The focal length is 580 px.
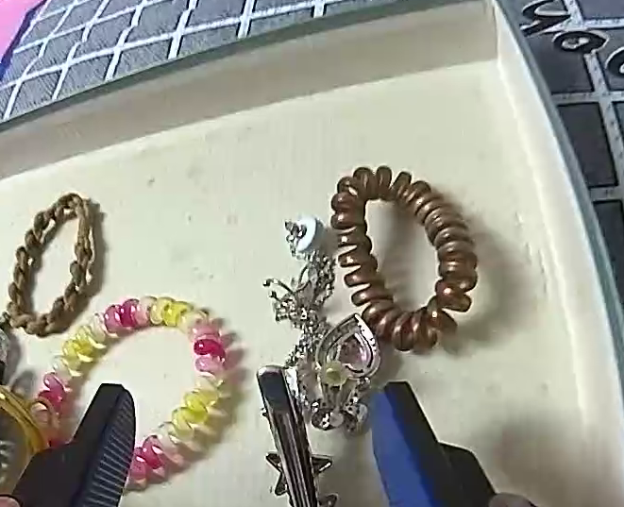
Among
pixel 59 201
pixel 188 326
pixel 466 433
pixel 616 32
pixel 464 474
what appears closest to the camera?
pixel 464 474

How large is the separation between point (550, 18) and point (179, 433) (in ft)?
0.700

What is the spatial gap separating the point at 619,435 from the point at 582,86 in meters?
0.135

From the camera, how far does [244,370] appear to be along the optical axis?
173 mm

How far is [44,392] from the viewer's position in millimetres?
183

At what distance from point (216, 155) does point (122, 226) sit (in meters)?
0.047

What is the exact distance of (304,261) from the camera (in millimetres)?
187

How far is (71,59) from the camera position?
31.5 cm

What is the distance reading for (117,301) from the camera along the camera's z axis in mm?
202

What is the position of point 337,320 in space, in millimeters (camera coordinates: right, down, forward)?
(8, 20, 173)

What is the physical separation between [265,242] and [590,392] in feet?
0.376

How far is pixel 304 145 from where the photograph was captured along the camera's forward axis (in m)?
0.215

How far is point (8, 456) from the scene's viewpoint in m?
0.180

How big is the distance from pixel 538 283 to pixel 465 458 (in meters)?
0.082

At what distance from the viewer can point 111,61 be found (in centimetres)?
29.8

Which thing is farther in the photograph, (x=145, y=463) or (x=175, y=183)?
(x=175, y=183)

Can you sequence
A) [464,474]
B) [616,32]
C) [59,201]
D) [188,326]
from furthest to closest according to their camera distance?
[59,201] > [616,32] > [188,326] > [464,474]

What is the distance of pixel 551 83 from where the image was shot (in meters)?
0.199

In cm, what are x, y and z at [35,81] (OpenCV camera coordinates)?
(-16.8, -10.7, 31.9)

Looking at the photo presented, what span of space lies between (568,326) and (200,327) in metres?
0.110

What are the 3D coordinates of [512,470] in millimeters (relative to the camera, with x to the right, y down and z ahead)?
(53, 55, 137)

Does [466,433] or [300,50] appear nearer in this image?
[466,433]

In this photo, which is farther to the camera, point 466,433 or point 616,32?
point 616,32
